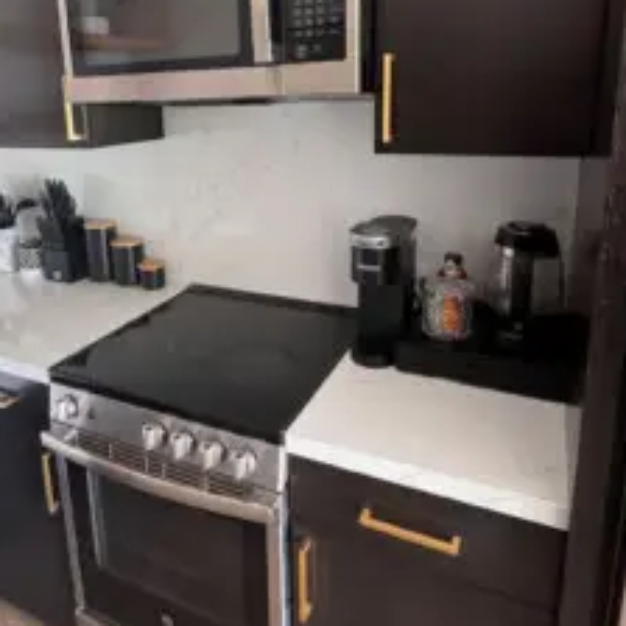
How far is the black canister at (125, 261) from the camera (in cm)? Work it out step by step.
Edges: (128, 236), (128, 286)
True size ≈ 15.7 cm
Size in the image = 286 - 236 = 50 px
Focal length ≈ 600 px
Depth = focal length * true size / size in the image = 600 * 15.7 / 50 = 188.4 cm
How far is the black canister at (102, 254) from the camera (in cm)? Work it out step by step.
Edges: (99, 219), (99, 282)
True size ≈ 20.0 cm
Size in the image = 282 - 219 = 63 px
Depth = focal length * true size / size in the image = 600 * 20.0 / 63 = 190.5 cm
